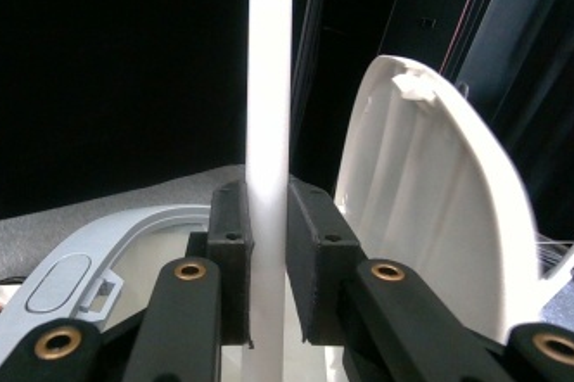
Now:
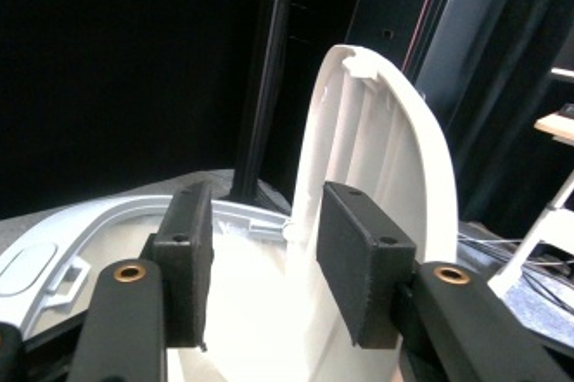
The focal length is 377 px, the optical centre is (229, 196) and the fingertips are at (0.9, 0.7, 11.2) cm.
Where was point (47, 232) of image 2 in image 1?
[81, 243]
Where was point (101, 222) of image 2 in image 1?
[134, 233]
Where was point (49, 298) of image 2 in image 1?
[83, 314]
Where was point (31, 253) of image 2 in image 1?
[66, 266]
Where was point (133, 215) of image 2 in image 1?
[165, 225]
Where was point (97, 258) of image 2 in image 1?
[130, 271]
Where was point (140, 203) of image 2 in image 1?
[171, 213]
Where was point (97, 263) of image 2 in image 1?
[130, 276]
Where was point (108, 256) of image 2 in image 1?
[141, 268]
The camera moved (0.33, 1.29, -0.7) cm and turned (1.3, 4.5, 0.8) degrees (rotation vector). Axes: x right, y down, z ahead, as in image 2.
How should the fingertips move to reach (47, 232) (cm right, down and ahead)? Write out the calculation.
Match in image 1: (81, 243)
Lens distortion: small
Corrected for the turn = (81, 243) rotated by (-1.3, -4.5, -0.8) degrees = (46, 256)
Shift in y = 256 - 232 = 24 px
Pixels from centre = 256 - 196 = 60 px
Depth = (focal length · move down - pixels from centre · move ahead) / shift = (377 · 1.29 - 60 · (-0.7)) / 24 = (486.33 - (-42)) / 24 = 528.33 / 24 = 22.0 cm
Right of the camera = (x - centre x) · depth / focal length = (47 - 229) · 22.0 / 377 = -10.6 cm
Down from the camera = (y - centre y) · depth / focal length = (232 - 196) · 22.0 / 377 = 2.1 cm
From the fingertips = (right, down, depth) - fingertips = (-10.6, 2.1, 22.0) - (0.9, 0.7, 11.2) = (-11.5, 1.4, 10.8) cm
Between the fingers? no
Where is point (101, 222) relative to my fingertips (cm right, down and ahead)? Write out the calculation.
Match in image 1: (134, 233)
Lens distortion: small
Corrected for the turn = (134, 233) rotated by (-1.3, -4.5, -0.8) degrees = (102, 244)
Shift in y = 244 - 222 = 22 px
Pixels from centre = 244 - 196 = 48 px
Depth = (focal length · move down - pixels from centre · move ahead) / shift = (377 · 1.29 - 48 · (-0.7)) / 22 = (486.33 - (-33.6)) / 22 = 519.93 / 22 = 23.6 cm
Right of the camera = (x - centre x) · depth / focal length = (101 - 229) · 23.6 / 377 = -8.0 cm
Down from the camera = (y - centre y) · depth / focal length = (222 - 196) · 23.6 / 377 = 1.6 cm
From the fingertips = (right, down, depth) - fingertips = (-8.0, 1.6, 23.6) - (0.9, 0.7, 11.2) = (-8.9, 0.9, 12.4) cm
Between the fingers? no
